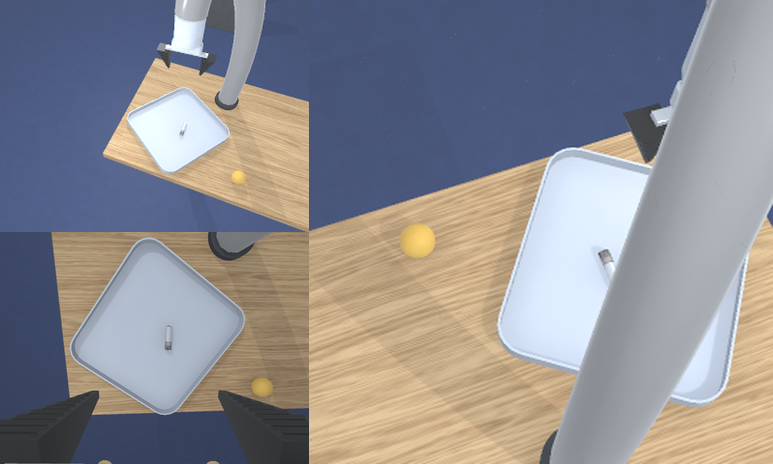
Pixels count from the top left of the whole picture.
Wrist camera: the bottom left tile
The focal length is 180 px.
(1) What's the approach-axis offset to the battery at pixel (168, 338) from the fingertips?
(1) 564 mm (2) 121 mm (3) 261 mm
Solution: 3
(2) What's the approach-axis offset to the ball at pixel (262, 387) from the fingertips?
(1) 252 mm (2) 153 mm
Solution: 1
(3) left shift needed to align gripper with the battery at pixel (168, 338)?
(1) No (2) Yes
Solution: 1
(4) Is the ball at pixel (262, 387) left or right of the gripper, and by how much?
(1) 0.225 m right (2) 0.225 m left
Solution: 1
